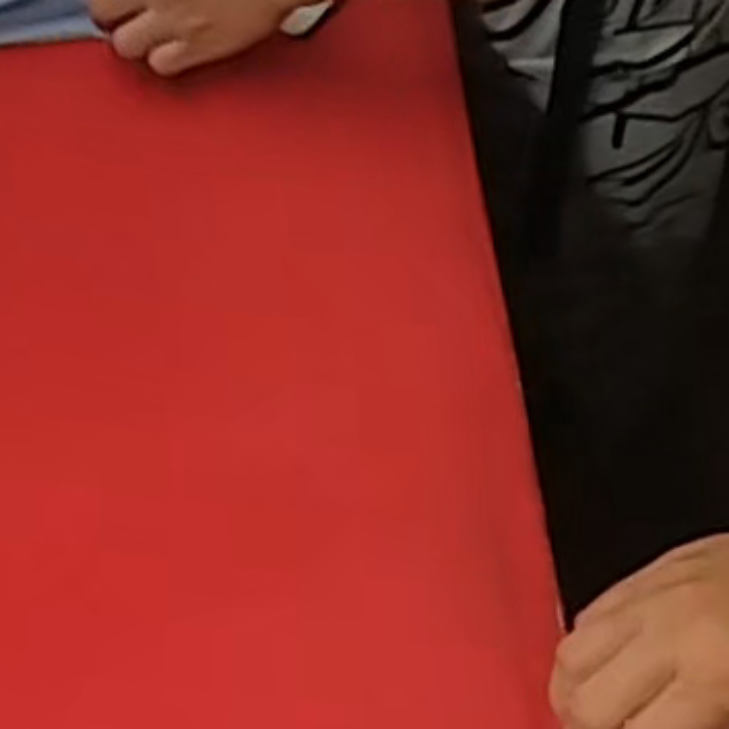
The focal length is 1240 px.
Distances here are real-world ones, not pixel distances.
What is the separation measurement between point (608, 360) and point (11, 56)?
990mm

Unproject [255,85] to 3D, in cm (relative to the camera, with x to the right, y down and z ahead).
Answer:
(-6.2, -15.8, 73.5)

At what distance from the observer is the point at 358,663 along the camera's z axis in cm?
61.7

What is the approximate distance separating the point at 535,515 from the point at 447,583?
0.062m

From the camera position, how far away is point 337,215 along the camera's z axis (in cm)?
71.8

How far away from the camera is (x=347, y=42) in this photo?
737 mm

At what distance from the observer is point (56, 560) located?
2.070ft

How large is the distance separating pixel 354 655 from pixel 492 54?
417mm

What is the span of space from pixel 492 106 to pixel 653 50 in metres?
0.117

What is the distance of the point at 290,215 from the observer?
720 mm

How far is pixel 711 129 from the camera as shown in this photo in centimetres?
90.3

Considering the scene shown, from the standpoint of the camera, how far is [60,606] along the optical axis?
624mm

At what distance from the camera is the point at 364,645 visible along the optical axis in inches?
24.32

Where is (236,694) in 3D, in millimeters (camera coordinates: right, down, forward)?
(-66, 170, 627)

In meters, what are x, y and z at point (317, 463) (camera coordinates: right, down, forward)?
(-0.025, 0.053, 0.651)

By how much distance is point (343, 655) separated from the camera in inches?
24.38

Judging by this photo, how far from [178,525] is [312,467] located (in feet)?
0.251
